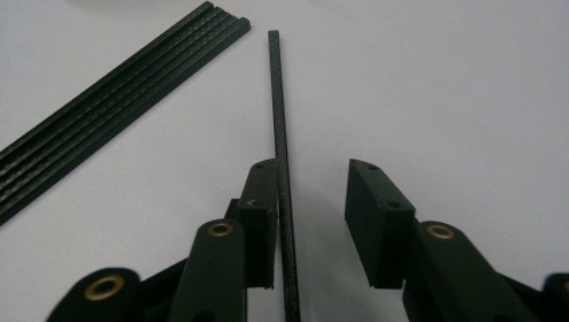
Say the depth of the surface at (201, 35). 16.2 cm
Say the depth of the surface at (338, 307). 10.1 cm
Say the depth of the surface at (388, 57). 15.6 cm
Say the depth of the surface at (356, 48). 16.0 cm
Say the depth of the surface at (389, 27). 16.8 cm
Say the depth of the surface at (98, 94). 14.6 cm
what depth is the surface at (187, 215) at 11.8 cm
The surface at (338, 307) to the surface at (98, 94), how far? 14.8 cm
